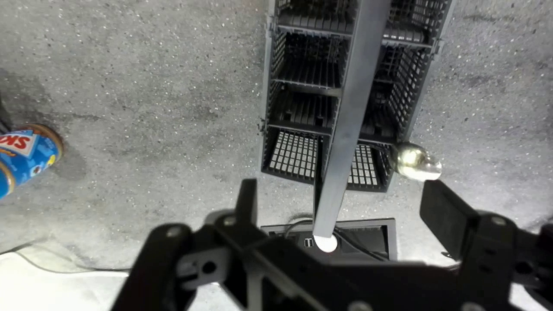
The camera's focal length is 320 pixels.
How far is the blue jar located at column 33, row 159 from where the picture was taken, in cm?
48.3 centimetres
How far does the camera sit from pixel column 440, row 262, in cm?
54.8 centimetres
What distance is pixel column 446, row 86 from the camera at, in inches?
15.8 inches
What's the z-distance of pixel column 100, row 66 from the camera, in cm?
45.7 centimetres
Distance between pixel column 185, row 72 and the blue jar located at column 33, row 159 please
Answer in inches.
10.8 inches
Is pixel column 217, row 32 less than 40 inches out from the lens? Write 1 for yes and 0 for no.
1
